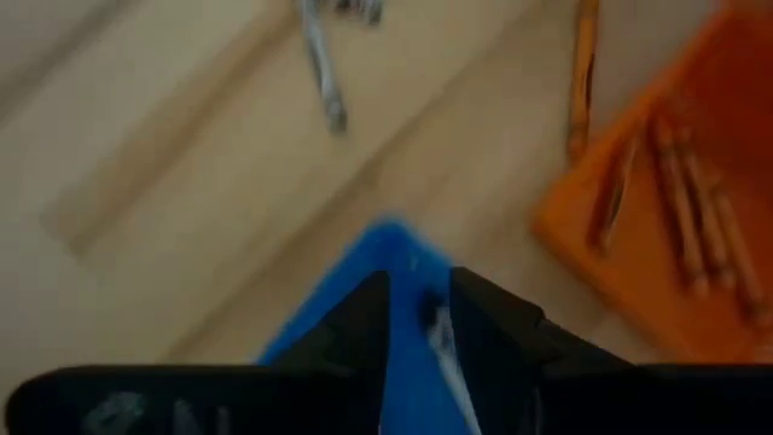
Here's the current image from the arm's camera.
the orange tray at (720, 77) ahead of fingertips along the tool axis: 79 mm
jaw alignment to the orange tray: 130 mm right, 56 mm up
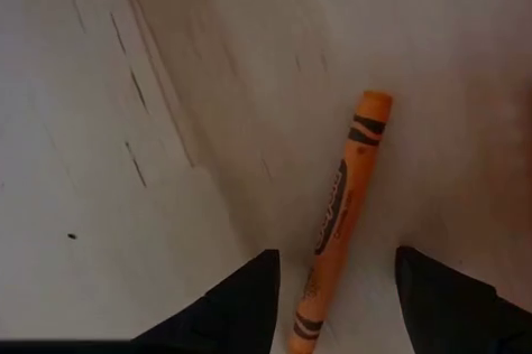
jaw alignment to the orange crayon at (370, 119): 5 mm right, 44 mm up
